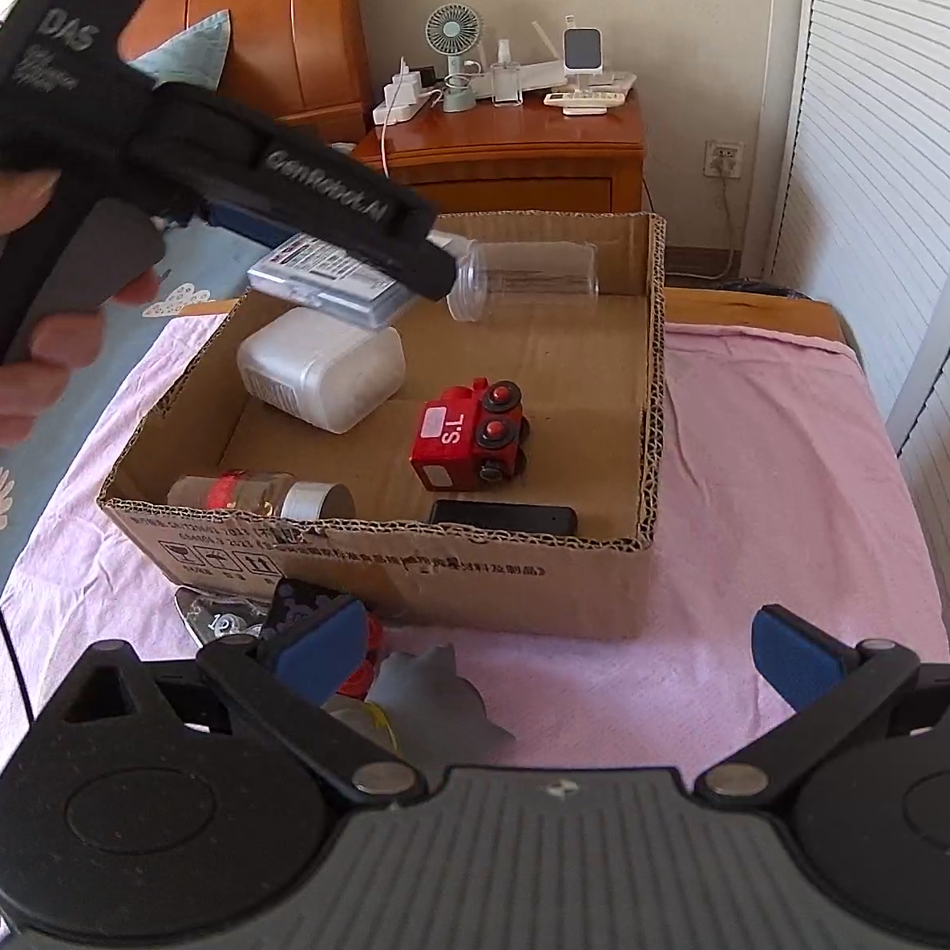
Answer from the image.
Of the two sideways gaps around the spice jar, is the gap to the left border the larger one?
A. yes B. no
B
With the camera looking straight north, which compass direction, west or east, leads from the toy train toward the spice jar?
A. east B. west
B
